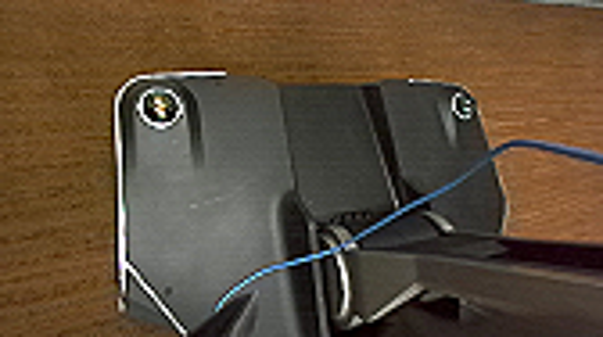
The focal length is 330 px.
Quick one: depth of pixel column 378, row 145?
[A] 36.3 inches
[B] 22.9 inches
B
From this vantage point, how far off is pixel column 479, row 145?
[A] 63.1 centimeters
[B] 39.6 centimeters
A
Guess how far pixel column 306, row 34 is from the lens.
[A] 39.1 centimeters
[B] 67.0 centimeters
B
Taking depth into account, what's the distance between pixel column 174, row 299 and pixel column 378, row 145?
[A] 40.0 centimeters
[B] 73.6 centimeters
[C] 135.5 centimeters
A
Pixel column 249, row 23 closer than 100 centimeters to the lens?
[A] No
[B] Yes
B
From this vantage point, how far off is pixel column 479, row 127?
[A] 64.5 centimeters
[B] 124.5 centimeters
A
